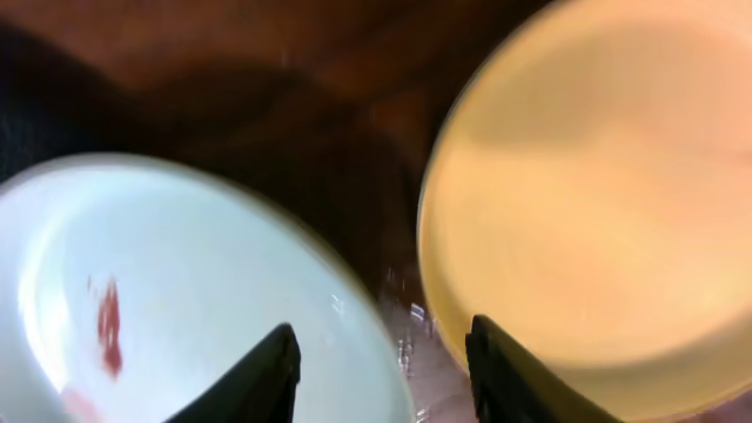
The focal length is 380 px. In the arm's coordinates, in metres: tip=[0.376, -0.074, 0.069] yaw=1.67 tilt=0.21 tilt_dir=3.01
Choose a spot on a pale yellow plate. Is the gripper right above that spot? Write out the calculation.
Pale yellow plate: at (599, 223)
Spot straight below the gripper: (364, 247)
Error right in the picture ~ 0.105 m
Error up in the picture ~ 0.012 m
Picture right, in the arm's axes = (cos(yaw), sin(yaw)) = (cos(1.67), sin(1.67)) = (-0.099, 0.995)
Picture up, in the arm's axes = (-sin(yaw), cos(yaw)) = (-0.995, -0.099)
Move = error right * picture right + error up * picture up = 0.105 * (-0.099, 0.995) + 0.012 * (-0.995, -0.099) = (-0.022, 0.103) m
New position = tip + move = (0.376, -0.074) + (-0.022, 0.103) = (0.354, 0.029) m
Length of the move = sqrt((-0.022)**2 + 0.103**2) = 0.105 m
Lined up (within 0.02 m)? 0.105 >= 0.02, so no
